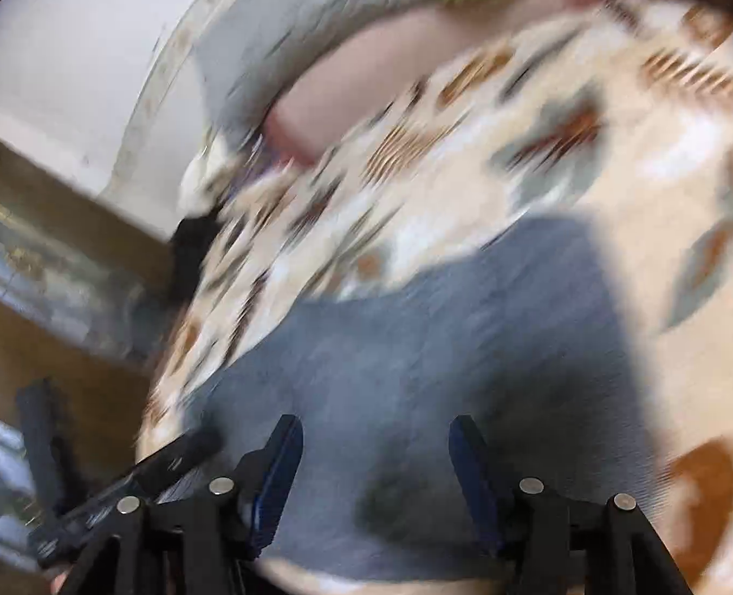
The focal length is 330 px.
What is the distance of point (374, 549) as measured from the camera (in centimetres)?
15.4

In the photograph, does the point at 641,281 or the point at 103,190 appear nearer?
the point at 641,281

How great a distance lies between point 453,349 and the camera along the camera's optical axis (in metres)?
0.194

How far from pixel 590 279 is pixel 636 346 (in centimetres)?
4.9

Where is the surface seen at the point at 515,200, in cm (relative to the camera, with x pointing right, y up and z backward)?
(11.6, 7.9, -23.5)

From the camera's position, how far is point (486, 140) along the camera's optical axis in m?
0.295

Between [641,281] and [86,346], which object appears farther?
[86,346]

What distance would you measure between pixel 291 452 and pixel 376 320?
6.39 inches

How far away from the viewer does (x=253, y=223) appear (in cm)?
69.1

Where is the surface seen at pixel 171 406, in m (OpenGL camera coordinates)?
(-0.416, -0.219, -0.587)

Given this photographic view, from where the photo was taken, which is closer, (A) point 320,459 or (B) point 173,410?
(A) point 320,459

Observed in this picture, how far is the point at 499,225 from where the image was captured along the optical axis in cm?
23.5

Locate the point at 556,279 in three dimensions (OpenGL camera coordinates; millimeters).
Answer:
(110, 13, -170)

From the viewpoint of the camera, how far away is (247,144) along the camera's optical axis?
0.725 m

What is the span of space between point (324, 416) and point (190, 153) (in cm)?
119.2

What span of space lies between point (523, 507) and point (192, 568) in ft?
0.253

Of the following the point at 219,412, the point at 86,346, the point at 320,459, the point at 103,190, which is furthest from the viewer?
the point at 103,190

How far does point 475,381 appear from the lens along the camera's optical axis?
174 mm

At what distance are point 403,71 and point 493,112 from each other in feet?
1.039

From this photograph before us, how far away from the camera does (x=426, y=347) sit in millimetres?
209

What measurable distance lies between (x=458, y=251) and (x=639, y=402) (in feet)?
0.576

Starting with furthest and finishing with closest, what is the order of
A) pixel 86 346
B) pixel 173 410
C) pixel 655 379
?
pixel 86 346, pixel 173 410, pixel 655 379

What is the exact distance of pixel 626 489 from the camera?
0.295 feet
